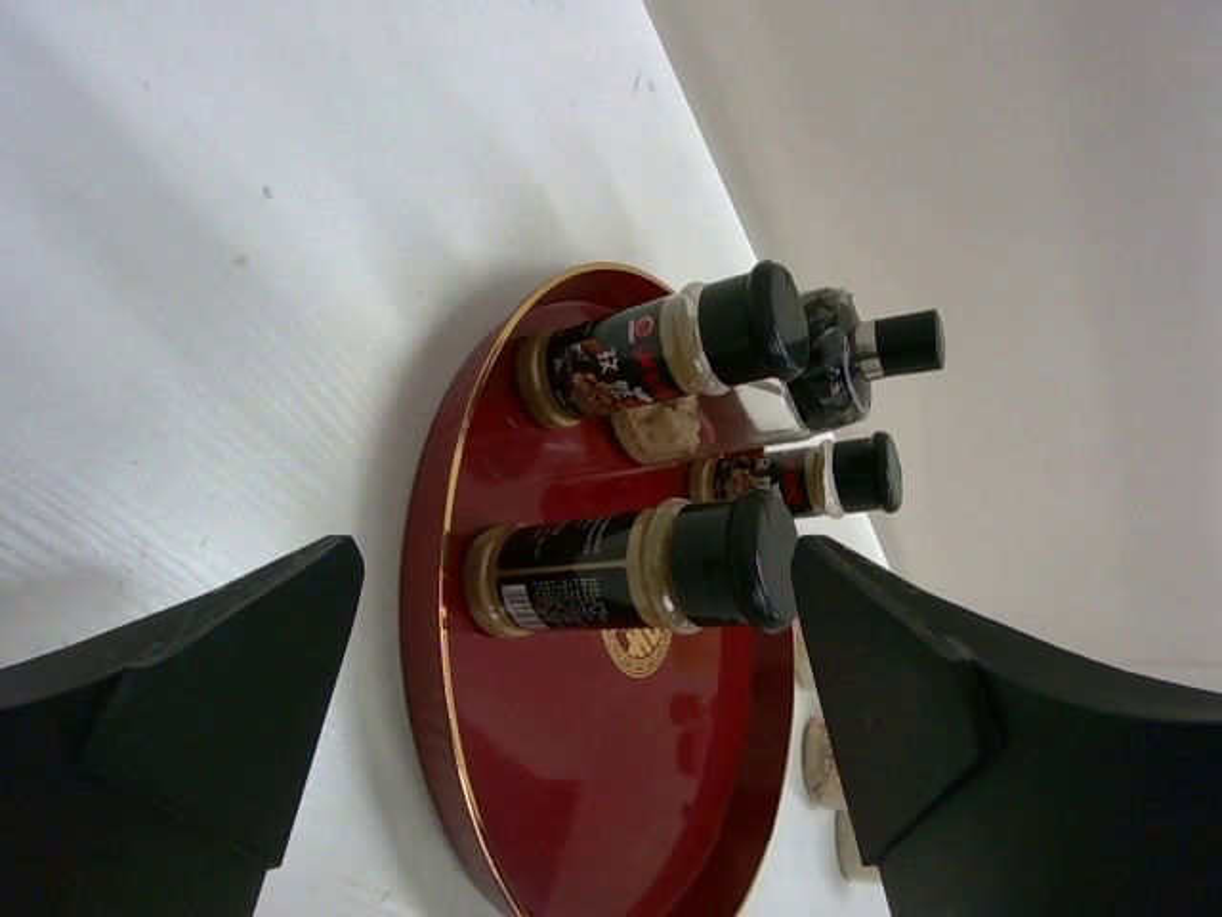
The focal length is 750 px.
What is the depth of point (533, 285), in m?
0.317
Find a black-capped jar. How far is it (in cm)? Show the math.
Position in the image: (833, 478)
Edge pixels: (689, 487), (901, 471)
Size in the image = √((901 − 689)² + (487 − 471)²) = 213 px
True size ≈ 10.7 cm
Depth = focal length × true size / size in the image = 750 × 10.7 / 213 = 37.7 cm
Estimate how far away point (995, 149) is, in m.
0.499
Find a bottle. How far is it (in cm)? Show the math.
Position in the image: (680, 568)
Edge pixels: (629, 515), (631, 628)
Size in the image = √((631 − 629)² + (628 − 515)²) = 113 px
True size ≈ 3.4 cm
Depth = focal length × true size / size in the image = 750 × 3.4 / 113 = 22.6 cm
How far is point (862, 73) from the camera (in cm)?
49.0
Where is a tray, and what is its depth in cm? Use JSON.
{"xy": [604, 768], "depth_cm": 30.7}
